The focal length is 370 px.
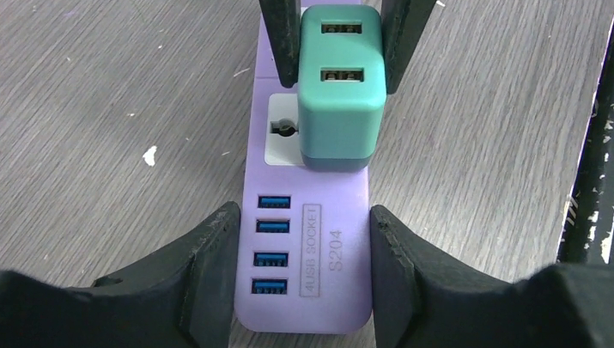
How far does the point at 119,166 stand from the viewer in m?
0.180

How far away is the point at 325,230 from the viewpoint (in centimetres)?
13.6

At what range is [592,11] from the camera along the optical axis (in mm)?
214

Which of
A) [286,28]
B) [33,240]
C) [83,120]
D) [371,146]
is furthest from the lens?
[83,120]

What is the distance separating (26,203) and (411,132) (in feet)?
0.619

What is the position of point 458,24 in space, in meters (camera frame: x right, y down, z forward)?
(0.087, -0.086, 0.211)

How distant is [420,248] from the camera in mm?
98

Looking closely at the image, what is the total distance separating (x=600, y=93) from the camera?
195mm

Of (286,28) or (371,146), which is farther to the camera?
(371,146)

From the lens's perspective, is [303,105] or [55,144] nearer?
[303,105]

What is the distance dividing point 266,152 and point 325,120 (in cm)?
4.4

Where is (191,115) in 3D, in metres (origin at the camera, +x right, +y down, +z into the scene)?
(-0.060, -0.030, 0.191)

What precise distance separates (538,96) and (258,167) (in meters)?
0.153

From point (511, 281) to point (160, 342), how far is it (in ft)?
0.480

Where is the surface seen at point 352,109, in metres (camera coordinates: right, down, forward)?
(0.013, -0.018, 0.105)

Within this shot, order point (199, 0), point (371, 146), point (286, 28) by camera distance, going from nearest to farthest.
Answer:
point (286, 28) → point (371, 146) → point (199, 0)

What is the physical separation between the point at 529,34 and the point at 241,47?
0.536ft

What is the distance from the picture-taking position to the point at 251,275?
13.1 cm

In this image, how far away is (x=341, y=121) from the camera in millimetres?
110

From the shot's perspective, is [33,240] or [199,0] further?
[199,0]

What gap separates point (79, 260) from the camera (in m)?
0.164

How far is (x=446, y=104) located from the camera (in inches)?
7.55

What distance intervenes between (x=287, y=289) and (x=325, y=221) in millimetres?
28
